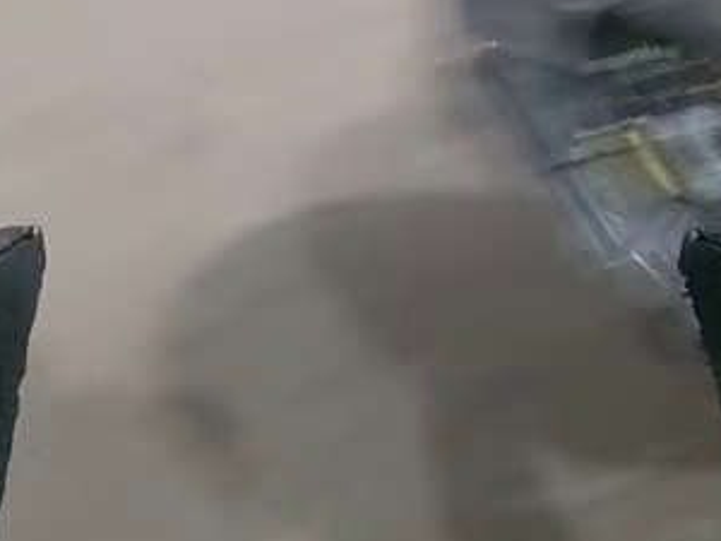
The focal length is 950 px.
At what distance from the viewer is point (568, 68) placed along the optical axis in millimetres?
145

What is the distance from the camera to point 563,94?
143 mm

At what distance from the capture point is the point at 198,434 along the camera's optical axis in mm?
162

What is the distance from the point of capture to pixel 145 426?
0.533 feet

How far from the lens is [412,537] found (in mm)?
150

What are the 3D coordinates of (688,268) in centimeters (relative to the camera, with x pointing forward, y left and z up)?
(10.6, -3.5, 0.1)

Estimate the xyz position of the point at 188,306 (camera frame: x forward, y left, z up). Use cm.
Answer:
(18.7, 3.4, -0.7)

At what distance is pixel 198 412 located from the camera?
0.166 meters

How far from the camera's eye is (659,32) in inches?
5.87

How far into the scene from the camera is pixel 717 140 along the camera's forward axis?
14.0cm

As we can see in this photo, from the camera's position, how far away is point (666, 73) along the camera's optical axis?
0.146 metres
